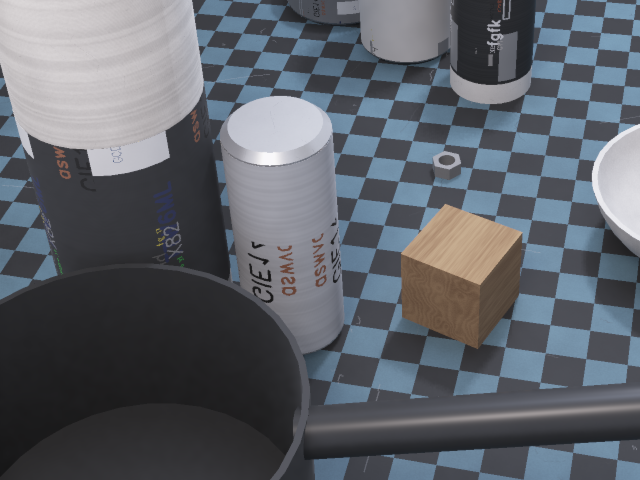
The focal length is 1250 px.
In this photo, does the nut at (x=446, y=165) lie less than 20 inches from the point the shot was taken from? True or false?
False

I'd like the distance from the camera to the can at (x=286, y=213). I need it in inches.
23.1 inches

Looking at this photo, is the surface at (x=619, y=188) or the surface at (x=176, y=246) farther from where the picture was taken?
The surface at (x=619, y=188)

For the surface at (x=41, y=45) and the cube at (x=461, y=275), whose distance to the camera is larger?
The cube at (x=461, y=275)

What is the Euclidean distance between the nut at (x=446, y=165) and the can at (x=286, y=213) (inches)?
7.7 inches

